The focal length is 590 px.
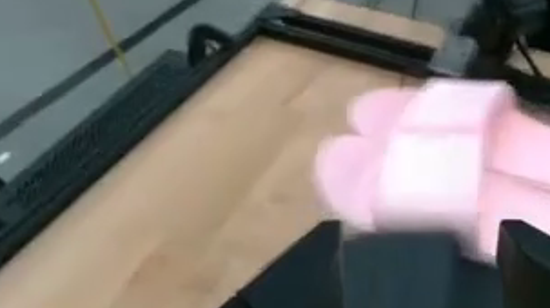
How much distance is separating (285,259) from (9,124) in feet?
7.464

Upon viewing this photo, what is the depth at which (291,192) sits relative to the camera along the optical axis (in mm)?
683

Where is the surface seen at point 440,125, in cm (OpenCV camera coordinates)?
(13.1, -2.2, 45.0)

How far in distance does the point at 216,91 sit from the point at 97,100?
155.6 centimetres

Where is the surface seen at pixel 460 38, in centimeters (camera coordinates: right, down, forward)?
(29.0, -18.1, 88.4)

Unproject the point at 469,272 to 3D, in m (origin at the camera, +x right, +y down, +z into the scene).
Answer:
(0.124, 0.076, 0.362)

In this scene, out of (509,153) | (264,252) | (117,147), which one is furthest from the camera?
(117,147)

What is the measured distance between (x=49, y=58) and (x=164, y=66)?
1298 mm

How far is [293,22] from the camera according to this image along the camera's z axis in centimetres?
96.3

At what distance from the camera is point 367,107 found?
508 mm

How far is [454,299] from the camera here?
0.334 meters

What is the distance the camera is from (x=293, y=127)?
0.776 metres

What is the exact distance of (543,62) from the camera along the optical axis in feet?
2.867

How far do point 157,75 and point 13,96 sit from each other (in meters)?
1.169

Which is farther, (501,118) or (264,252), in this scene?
(264,252)

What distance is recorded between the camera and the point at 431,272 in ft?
1.078

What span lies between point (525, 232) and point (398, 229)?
28.6cm

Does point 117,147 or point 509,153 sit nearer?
point 509,153

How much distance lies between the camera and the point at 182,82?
83.9 cm

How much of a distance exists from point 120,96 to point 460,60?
0.738 metres

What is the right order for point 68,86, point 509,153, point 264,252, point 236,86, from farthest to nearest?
1. point 68,86
2. point 236,86
3. point 264,252
4. point 509,153

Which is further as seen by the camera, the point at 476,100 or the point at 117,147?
the point at 117,147

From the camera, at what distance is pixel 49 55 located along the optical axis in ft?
8.299
